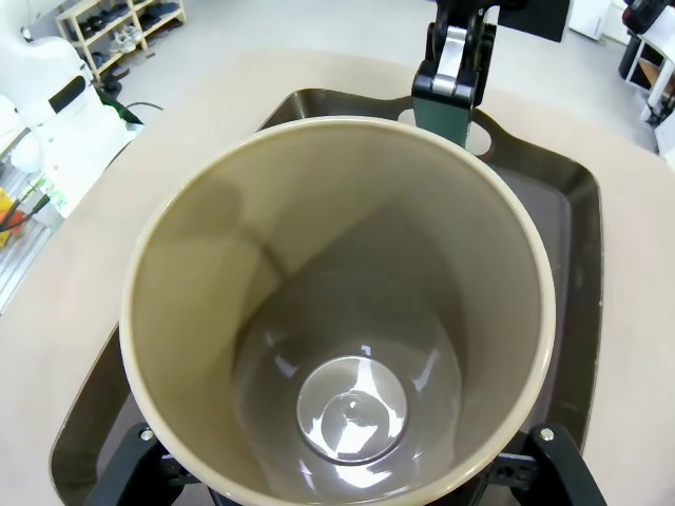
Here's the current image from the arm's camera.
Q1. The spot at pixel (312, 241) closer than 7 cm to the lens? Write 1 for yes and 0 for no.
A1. 0

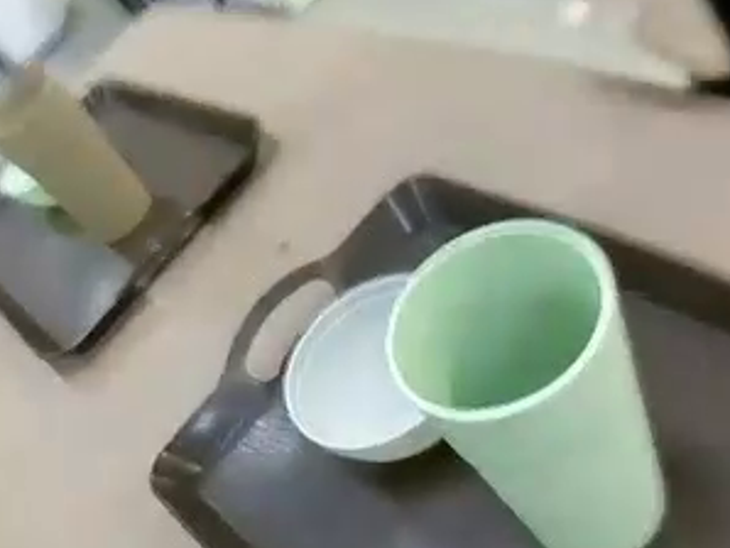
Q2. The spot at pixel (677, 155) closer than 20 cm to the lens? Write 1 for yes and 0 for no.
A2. 0

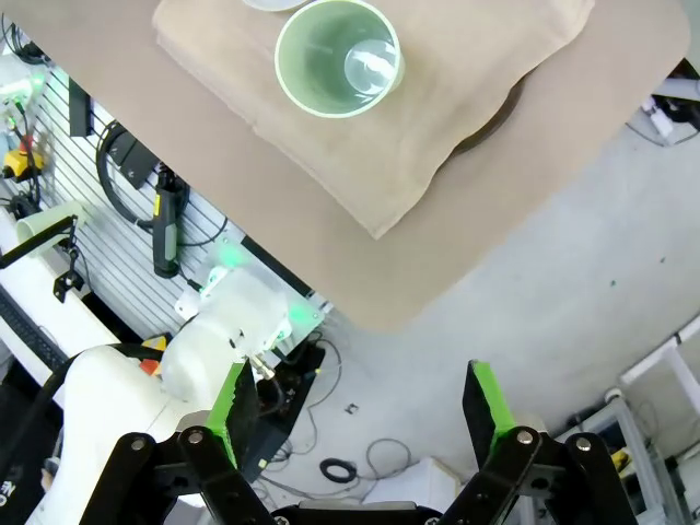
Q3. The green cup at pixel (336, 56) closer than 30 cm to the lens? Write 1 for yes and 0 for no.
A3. 0

